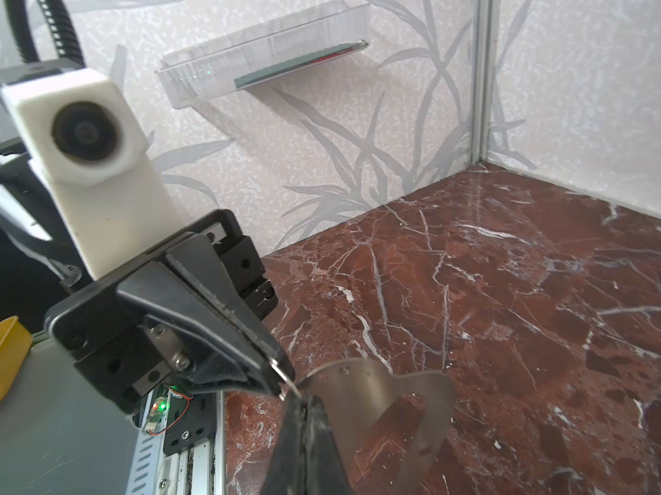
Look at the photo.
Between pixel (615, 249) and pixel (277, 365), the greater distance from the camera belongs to pixel (615, 249).
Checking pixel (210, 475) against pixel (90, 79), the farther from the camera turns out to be pixel (210, 475).
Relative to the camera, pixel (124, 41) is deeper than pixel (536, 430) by one hundred fifty-four millimetres.
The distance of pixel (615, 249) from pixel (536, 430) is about three hundred seven millimetres.
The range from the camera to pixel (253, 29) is five hundred fifteen millimetres.
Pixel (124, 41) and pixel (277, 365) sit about six hundred twenty-seven millimetres from each other.
